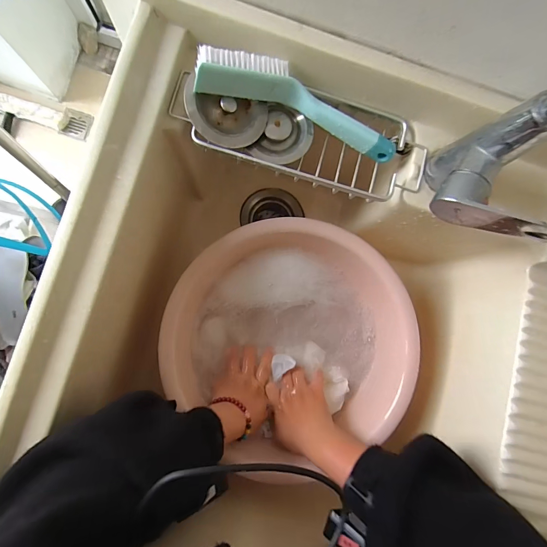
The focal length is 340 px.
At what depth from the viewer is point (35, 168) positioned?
22.44 inches

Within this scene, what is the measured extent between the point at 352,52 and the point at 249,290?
323 millimetres

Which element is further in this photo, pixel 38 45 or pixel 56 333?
pixel 38 45

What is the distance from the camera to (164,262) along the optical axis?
0.515 meters

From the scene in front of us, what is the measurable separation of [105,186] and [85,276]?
8.8cm

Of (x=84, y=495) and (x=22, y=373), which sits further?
(x=22, y=373)

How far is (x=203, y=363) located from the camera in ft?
1.700

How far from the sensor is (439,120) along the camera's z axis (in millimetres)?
377

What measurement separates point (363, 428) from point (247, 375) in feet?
0.587

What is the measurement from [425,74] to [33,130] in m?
1.387

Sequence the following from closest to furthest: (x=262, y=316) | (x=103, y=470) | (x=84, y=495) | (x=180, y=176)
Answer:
1. (x=84, y=495)
2. (x=103, y=470)
3. (x=180, y=176)
4. (x=262, y=316)

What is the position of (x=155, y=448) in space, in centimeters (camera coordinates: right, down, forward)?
(-10.2, 15.0, 29.2)

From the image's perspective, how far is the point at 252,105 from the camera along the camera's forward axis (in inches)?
14.58

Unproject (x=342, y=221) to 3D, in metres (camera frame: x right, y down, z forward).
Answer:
(0.124, -0.094, 0.612)

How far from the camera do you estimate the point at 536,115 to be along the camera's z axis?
25.7cm

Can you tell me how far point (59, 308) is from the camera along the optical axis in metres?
0.314

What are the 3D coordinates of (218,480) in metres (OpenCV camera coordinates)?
(-0.063, 0.238, 0.390)

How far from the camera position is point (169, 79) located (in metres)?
0.348

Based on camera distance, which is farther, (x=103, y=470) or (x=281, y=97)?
(x=281, y=97)

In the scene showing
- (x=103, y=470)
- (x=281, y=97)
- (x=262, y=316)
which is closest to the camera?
(x=103, y=470)

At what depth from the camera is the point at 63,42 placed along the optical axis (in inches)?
44.91

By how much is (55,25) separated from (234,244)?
1.189m

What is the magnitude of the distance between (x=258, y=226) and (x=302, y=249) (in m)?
0.093
